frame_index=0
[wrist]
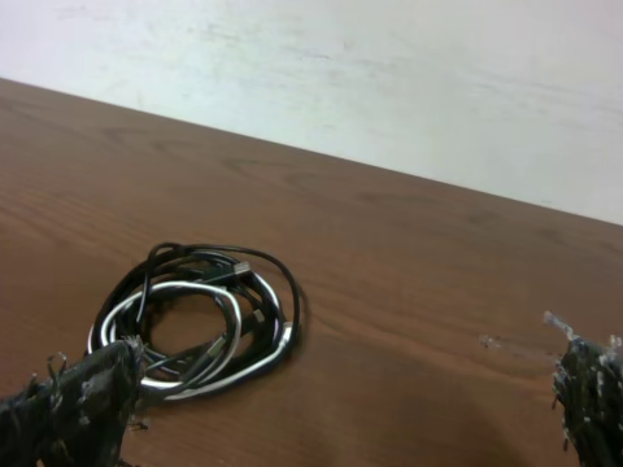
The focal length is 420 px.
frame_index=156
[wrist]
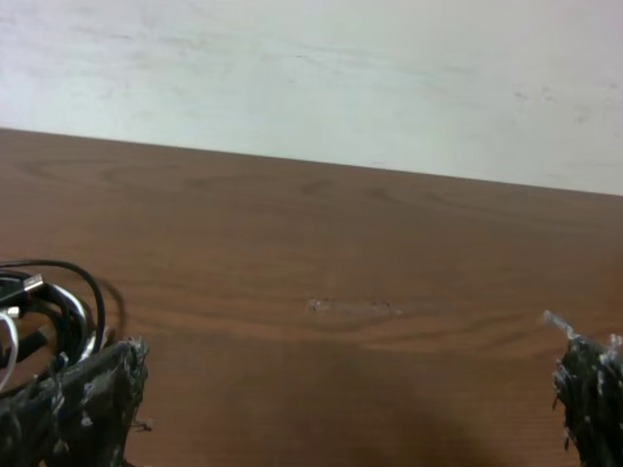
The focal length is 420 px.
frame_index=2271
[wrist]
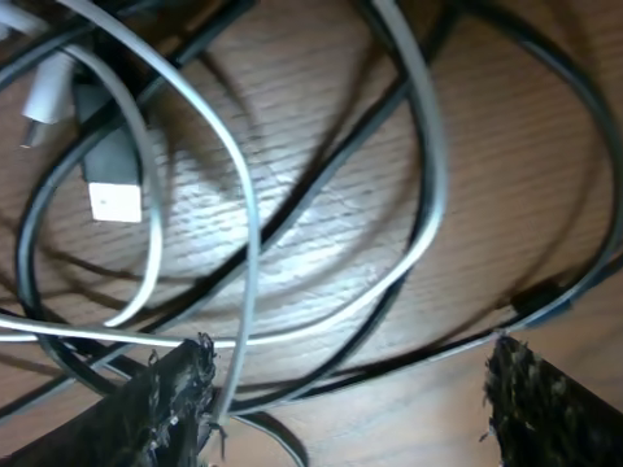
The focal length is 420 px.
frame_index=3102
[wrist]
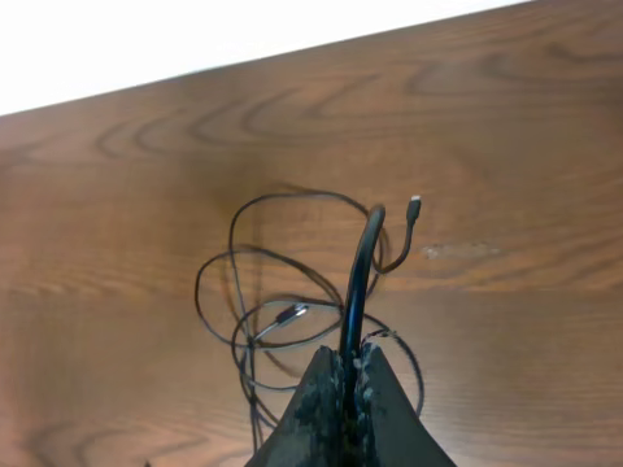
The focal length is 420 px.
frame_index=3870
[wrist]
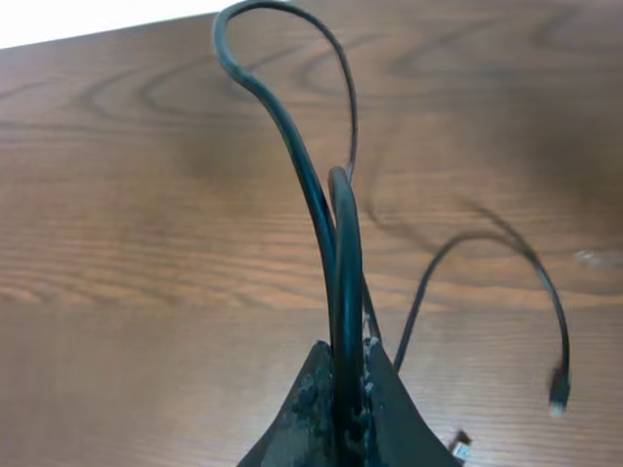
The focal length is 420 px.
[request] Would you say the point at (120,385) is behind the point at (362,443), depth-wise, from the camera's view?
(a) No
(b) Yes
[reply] b
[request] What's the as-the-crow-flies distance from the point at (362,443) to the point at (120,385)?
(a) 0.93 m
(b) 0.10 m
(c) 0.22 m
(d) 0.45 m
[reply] d
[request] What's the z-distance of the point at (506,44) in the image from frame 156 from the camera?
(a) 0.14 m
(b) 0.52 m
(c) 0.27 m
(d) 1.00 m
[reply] b
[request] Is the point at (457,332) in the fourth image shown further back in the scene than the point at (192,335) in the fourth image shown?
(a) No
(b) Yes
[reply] a
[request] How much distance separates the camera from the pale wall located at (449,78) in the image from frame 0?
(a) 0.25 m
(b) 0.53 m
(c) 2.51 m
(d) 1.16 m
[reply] b
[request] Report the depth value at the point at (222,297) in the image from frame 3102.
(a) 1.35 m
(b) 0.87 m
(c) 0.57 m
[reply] c
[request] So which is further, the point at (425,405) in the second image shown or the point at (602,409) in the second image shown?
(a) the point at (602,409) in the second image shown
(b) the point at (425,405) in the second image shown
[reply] b
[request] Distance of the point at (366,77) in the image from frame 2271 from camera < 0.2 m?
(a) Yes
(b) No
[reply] a
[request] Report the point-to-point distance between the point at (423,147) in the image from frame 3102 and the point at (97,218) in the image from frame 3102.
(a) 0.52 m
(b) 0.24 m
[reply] a
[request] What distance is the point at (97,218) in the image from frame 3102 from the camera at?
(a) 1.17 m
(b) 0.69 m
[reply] b
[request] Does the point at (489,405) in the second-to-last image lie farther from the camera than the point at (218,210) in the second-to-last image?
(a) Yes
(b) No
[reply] b
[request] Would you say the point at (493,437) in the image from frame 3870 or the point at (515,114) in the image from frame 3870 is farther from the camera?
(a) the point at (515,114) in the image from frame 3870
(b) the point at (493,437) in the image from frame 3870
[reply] a
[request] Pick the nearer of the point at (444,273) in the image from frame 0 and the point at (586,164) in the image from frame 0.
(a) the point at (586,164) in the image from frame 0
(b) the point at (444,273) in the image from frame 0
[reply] b
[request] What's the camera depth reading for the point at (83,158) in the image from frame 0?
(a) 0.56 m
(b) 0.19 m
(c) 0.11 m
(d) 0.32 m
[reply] a
